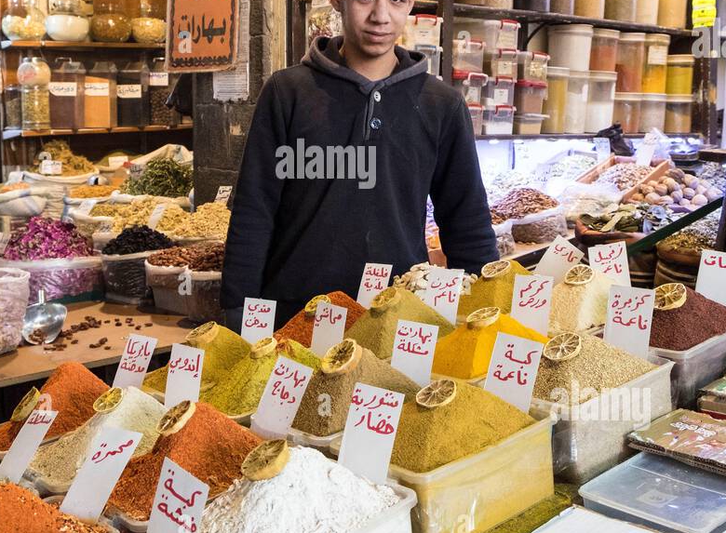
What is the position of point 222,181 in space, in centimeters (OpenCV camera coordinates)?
(-62, -37, 387)

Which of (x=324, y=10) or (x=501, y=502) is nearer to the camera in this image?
(x=501, y=502)

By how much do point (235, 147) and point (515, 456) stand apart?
2812 mm

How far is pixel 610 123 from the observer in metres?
4.91

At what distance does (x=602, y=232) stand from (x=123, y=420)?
2.71 meters

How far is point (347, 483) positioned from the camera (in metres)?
1.07

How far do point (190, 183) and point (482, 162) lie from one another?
155 centimetres

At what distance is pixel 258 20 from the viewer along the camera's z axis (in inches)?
141

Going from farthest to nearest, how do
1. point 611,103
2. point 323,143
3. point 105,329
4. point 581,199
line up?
point 611,103 > point 581,199 > point 105,329 > point 323,143

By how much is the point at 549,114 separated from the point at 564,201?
0.68 meters

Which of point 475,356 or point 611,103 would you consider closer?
point 475,356

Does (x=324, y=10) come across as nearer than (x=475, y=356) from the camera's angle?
No

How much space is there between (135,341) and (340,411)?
486mm

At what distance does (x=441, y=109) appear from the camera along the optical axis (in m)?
2.38

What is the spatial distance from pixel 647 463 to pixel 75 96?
213 inches

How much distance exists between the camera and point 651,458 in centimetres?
131

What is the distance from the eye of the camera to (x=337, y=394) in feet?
4.18

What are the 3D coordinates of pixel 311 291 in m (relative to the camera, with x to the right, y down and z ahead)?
(-0.14, 0.07, 2.35)

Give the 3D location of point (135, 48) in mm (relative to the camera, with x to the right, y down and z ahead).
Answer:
(-1644, -1572, 6275)

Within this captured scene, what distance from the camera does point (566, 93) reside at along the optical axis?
184 inches

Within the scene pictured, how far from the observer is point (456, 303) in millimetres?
1720

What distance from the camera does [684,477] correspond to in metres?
1.24

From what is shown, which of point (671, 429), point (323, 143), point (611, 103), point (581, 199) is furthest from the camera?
point (611, 103)
